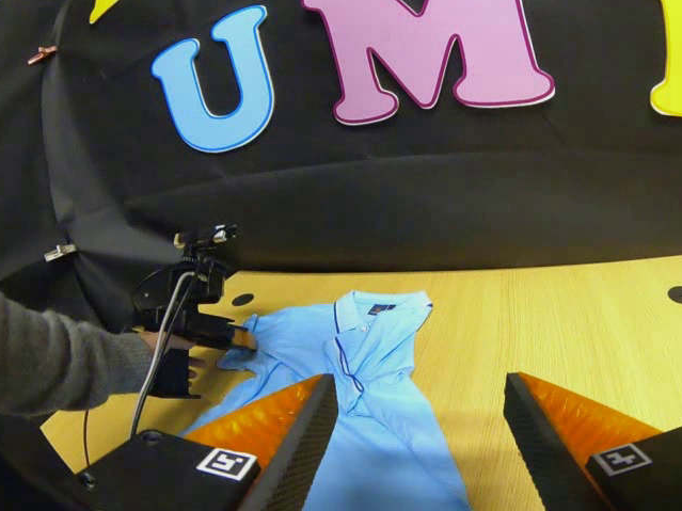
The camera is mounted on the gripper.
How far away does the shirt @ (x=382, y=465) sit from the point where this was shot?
284mm
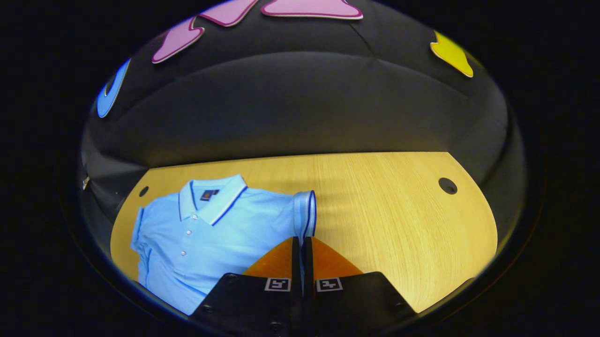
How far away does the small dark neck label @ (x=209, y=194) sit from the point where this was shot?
259mm
